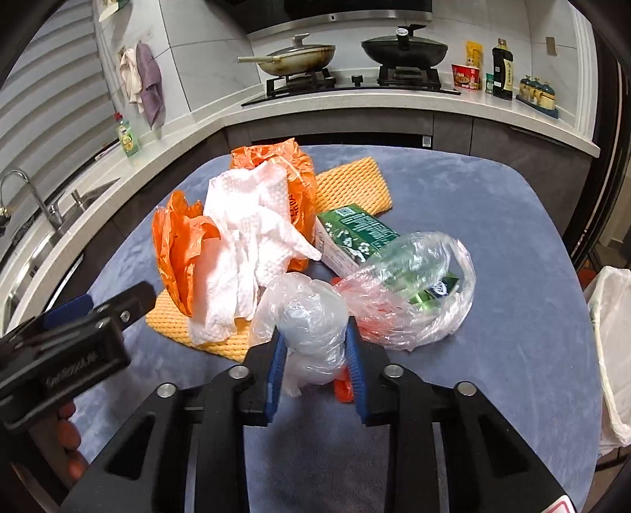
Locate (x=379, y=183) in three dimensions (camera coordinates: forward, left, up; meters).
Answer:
(0.260, -0.071, 0.093)

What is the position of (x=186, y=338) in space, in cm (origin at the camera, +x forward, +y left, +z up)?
(18.0, 11.1, -6.2)

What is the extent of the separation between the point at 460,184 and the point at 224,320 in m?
0.341

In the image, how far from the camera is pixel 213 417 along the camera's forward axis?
0.178 ft

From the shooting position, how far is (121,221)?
0.438m

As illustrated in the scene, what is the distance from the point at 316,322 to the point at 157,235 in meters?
0.131

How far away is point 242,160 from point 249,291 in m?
0.123

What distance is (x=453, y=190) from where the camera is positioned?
0.286m

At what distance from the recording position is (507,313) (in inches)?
6.34

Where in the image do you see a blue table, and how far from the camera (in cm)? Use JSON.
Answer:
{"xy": [492, 220], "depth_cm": 23.6}

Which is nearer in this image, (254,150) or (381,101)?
(254,150)

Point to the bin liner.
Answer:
(615, 347)

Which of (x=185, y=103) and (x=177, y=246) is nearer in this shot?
(x=177, y=246)

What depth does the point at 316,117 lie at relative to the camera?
2.073ft

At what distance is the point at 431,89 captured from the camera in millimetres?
532

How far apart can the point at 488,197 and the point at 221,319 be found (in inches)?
13.70

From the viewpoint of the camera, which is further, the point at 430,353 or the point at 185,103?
the point at 185,103

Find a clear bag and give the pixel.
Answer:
[311, 315]

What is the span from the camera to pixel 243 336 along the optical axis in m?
0.172

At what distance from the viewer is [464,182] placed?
0.973 feet
